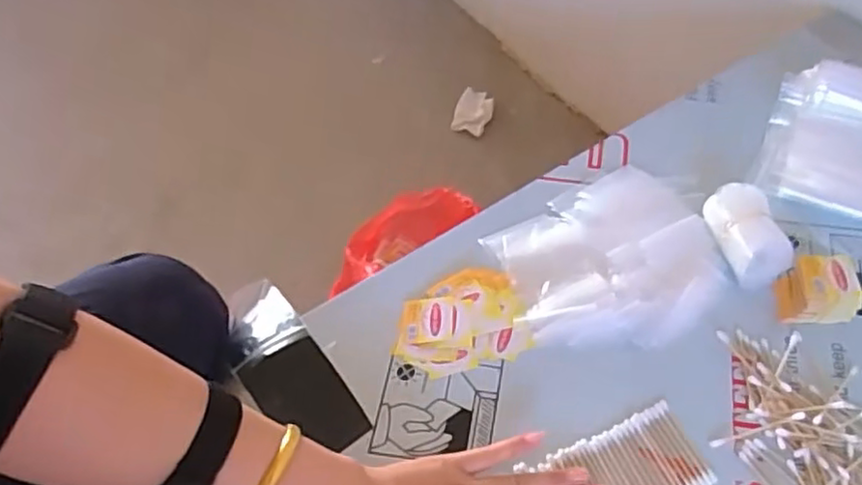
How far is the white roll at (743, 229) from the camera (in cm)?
57.0
